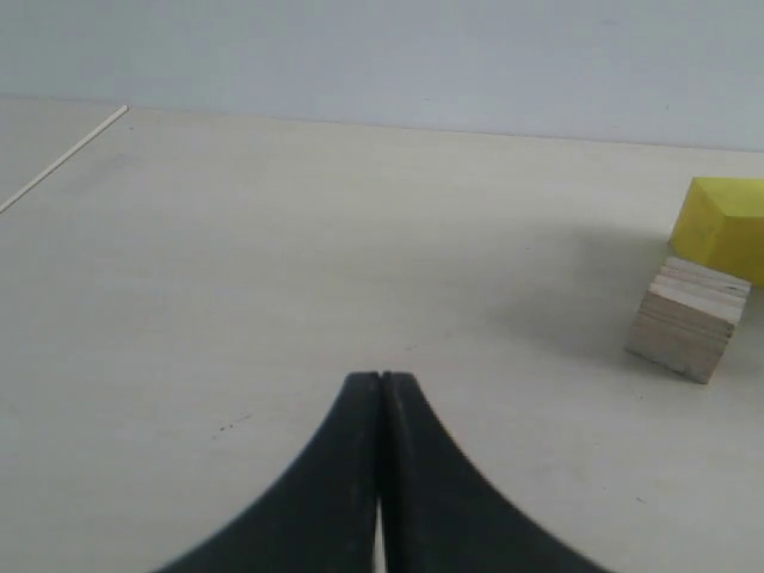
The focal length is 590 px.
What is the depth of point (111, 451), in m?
0.31
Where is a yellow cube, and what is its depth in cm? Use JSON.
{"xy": [718, 233], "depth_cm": 41.7}
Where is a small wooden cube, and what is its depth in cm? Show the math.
Location: (690, 309)
Edge pixels: (665, 366), (709, 270)
Apparent size = sqrt((709 - 665)^2 + (366 - 270)^2) = 106 px
Physical size: about 6.6 cm
Depth = focal length * physical size / apparent size = 590 * 6.6 / 106 = 36.7 cm
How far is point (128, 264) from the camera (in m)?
0.44
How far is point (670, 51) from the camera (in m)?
0.60
